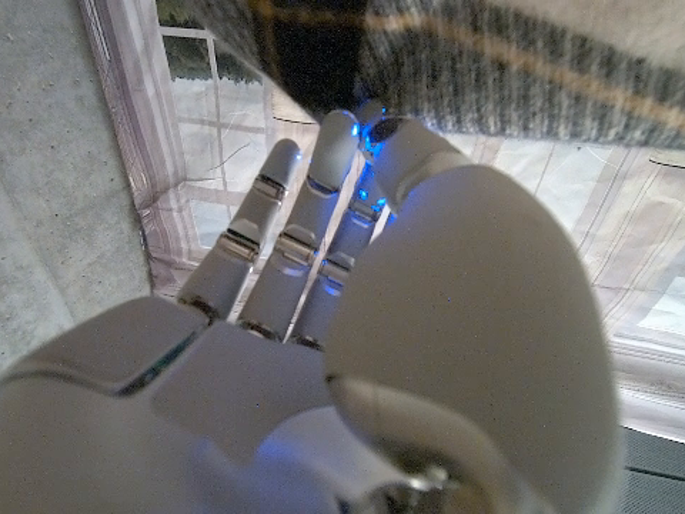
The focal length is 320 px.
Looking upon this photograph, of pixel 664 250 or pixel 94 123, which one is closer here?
pixel 664 250

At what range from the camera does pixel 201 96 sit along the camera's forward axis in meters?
0.550

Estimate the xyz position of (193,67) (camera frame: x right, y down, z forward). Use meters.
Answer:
(-0.247, -0.288, 0.529)

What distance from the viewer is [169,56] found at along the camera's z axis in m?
0.525

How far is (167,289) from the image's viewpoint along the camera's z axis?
803 mm

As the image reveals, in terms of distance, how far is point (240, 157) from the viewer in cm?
58.6

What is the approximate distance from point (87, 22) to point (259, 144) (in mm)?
320

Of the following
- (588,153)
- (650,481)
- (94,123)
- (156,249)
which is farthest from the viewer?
(650,481)

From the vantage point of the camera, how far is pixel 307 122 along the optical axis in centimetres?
53.7

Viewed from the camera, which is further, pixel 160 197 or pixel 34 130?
pixel 160 197

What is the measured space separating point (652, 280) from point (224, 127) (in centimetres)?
78.8

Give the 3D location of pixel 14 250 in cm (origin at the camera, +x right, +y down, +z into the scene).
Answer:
(-52.0, -0.9, 49.2)

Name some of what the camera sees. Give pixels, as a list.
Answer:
- scarf [557,72]

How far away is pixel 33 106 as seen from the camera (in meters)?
0.495

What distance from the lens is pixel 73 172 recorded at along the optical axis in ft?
1.894

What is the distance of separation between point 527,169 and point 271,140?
42.3 cm

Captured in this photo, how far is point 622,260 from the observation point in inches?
21.97

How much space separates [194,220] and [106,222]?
186 millimetres
